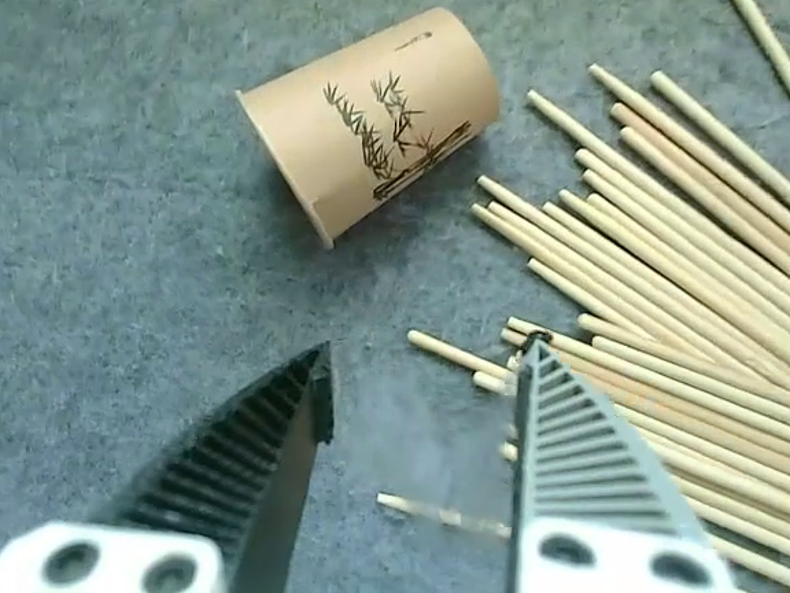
Operator: Sanity check: how long is the fallen cup at [372, 120] really? Tell me briefly.
Robot: Somewhere around 91 millimeters.
Operator: the fallen cup at [372, 120], width
Tell me briefly.
Robot: It's about 57 millimeters across.
Operator: How far into the scene is the fallen cup at [372, 120], counting from the camera? Tell me briefly.
Robot: About 226 millimeters.
